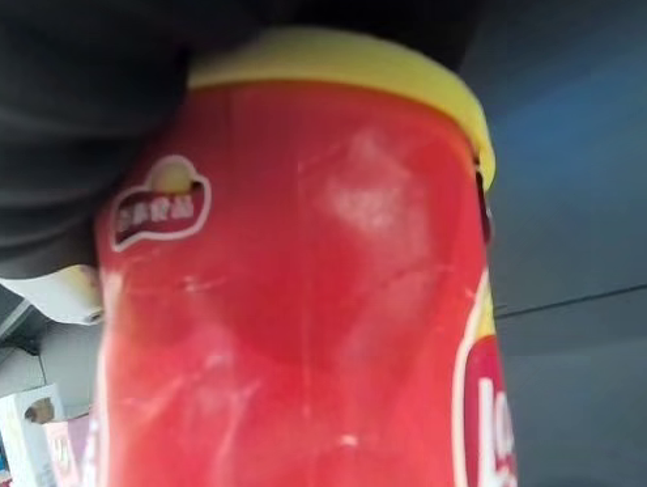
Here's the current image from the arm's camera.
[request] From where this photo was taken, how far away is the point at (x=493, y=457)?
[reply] About 7.6 centimetres.
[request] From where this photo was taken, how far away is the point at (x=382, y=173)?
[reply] About 7.5 centimetres.
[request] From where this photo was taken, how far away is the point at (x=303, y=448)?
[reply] About 7.5 centimetres.
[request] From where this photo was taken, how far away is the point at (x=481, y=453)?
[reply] About 7.4 centimetres.
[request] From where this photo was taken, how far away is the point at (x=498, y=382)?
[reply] About 8.8 centimetres.
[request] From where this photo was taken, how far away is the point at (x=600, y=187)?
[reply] About 31.3 centimetres.
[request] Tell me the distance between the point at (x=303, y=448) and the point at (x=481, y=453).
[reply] About 3.3 centimetres.
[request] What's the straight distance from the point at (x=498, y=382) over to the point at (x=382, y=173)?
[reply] About 5.2 centimetres.
